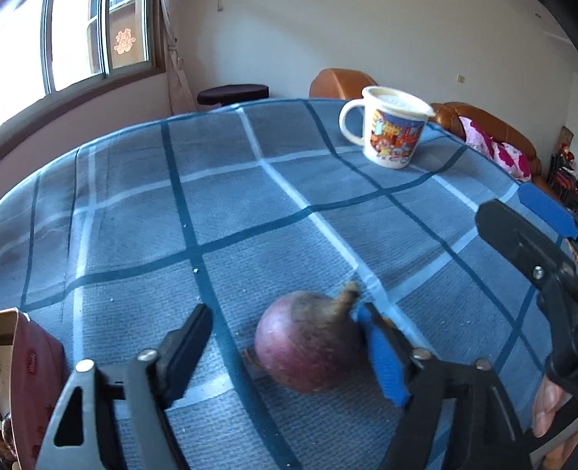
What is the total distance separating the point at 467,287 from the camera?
0.16 m

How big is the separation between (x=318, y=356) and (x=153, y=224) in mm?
179

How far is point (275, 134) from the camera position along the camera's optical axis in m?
0.29

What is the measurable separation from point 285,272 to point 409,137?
23.5 cm

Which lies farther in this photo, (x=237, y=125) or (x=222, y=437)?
(x=237, y=125)

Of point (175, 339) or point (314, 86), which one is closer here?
point (175, 339)

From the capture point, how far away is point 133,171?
0.713ft

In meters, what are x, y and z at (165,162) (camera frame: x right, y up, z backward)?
(-0.140, 0.085, -0.234)

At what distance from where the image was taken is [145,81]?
1302 millimetres

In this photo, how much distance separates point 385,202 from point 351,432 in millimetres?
210

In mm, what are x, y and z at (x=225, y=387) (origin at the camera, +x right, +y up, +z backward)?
(-33, -81, -103)

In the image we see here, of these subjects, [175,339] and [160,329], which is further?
[160,329]

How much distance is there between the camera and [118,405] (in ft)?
0.26

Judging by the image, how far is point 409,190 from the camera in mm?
256

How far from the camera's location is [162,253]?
6.59 inches

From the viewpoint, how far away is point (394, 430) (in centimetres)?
8.4

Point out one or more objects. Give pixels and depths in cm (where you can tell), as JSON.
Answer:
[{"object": "round purple-red fruit", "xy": [309, 340], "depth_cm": 8.5}, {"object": "lidded cartoon mug", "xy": [390, 136], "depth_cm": 25.9}, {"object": "blue checked tablecloth", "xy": [251, 197], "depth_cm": 22.0}, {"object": "dark red open box", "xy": [27, 386]}]

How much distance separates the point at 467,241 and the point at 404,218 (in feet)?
0.25
